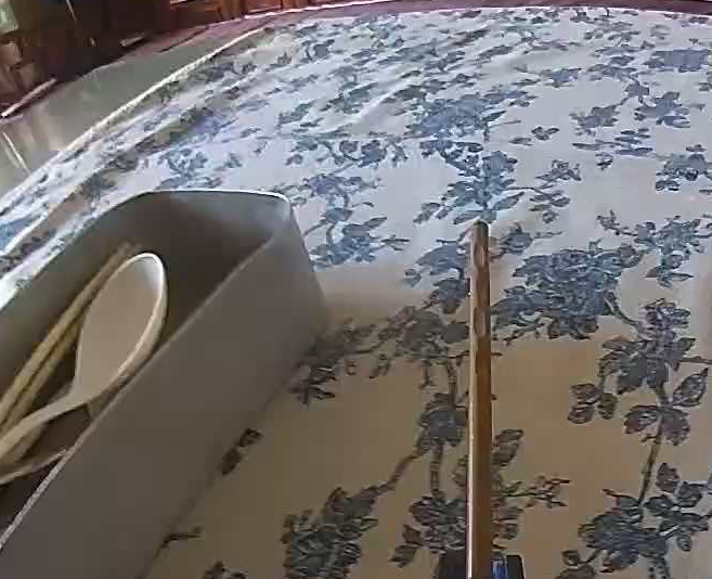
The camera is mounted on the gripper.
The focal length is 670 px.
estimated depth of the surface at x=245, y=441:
240 millimetres
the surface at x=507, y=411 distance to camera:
217 millimetres
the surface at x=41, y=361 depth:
271 millimetres
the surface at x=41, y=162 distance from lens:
660 millimetres
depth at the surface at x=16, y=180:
647 millimetres
